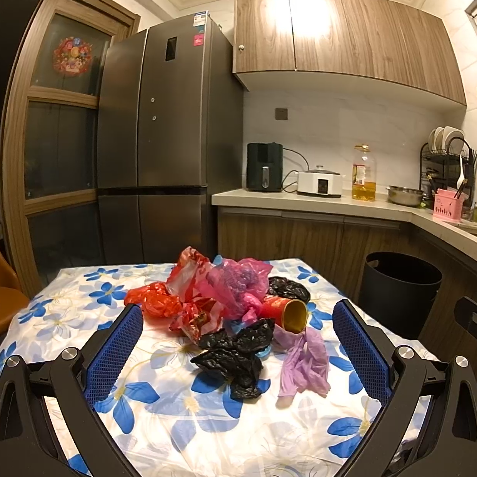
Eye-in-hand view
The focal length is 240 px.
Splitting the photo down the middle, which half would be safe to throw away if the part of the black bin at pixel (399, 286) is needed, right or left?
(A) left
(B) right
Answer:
(A)
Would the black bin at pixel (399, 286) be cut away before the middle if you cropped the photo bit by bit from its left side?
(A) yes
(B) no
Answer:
(B)
